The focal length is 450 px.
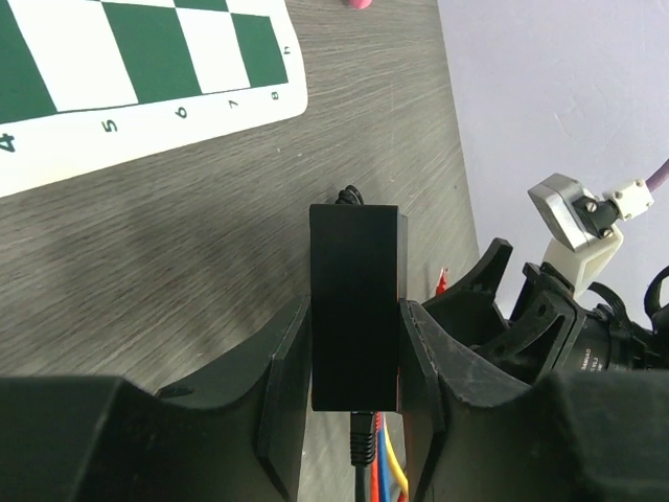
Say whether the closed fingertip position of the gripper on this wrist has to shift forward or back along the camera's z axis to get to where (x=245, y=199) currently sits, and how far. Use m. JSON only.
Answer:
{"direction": "forward", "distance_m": 0.085}

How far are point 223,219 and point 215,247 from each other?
0.015m

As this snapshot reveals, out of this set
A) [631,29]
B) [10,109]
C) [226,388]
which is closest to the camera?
[226,388]

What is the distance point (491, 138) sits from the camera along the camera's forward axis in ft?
2.120

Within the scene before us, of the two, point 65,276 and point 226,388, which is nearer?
point 226,388

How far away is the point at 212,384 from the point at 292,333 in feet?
0.117

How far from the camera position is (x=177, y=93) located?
0.199 meters

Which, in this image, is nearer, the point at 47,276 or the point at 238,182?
the point at 47,276

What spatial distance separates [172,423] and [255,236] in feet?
0.646

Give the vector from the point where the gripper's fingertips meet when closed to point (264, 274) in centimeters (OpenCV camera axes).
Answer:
(-4.2, -0.6, 9.5)

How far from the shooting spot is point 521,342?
0.775ft

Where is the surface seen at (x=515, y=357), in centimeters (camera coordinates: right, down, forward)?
(9.8, 5.8, 23.9)

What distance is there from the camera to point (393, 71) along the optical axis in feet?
1.398

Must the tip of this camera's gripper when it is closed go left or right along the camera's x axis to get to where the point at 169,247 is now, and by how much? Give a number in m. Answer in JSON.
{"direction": "left", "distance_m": 0.074}

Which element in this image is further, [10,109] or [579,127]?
[579,127]

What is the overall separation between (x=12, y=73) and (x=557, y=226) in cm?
26.6

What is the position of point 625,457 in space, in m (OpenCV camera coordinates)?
(0.020, 0.014, 0.029)

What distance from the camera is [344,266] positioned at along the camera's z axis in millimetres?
139

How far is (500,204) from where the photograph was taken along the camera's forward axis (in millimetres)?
681

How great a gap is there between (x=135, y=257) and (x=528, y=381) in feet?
0.668

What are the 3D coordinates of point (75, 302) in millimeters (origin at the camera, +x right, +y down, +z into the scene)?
(-87, 18, 157)

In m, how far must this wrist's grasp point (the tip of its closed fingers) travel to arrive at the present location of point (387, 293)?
0.016

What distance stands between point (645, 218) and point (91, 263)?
0.687 m

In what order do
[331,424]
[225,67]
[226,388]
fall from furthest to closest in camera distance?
[331,424] → [225,67] → [226,388]

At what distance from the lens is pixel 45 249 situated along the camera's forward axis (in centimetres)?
15.0

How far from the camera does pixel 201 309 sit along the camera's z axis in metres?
0.205

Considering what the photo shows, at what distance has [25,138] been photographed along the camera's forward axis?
0.146 m
